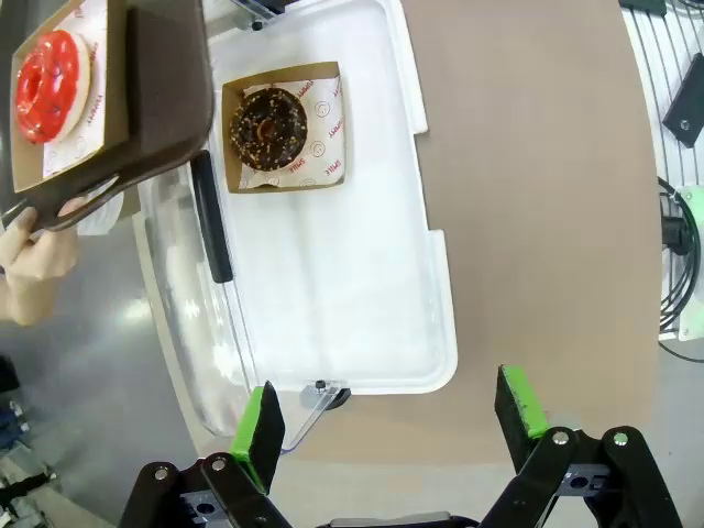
Which lies at the greater depth: the spot at (237, 455) or the spot at (543, 276)?
Options: the spot at (237, 455) | the spot at (543, 276)
the spot at (543, 276)
The spot at (475, 231) and the spot at (79, 377): which one is nearer to the camera?
Options: the spot at (79, 377) | the spot at (475, 231)
the spot at (475, 231)
Is the spot at (576, 87) more than 20 cm from where the picture was taken?
Options: Yes | No
Yes
